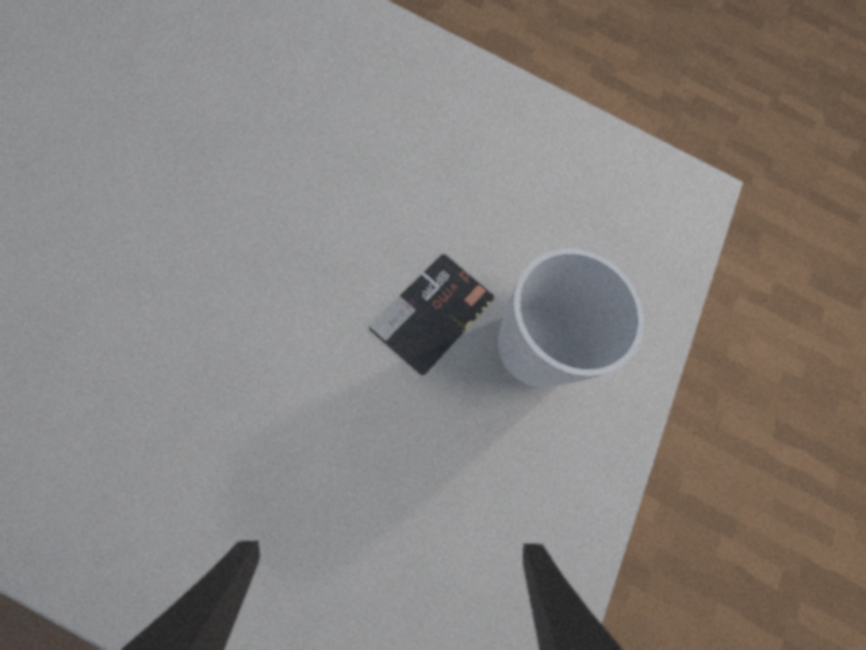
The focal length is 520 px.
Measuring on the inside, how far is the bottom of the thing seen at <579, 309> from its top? ~0.072 meters.
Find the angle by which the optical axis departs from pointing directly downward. ~21°.
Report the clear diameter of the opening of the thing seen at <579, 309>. ~0.076 meters.
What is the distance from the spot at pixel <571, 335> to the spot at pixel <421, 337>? ~0.114 meters.
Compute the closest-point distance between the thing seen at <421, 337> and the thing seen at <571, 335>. ~0.017 meters.
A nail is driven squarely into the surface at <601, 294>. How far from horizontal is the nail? ~7°.
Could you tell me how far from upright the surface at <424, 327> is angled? ~90°.
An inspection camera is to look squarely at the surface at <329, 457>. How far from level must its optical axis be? ~90°.
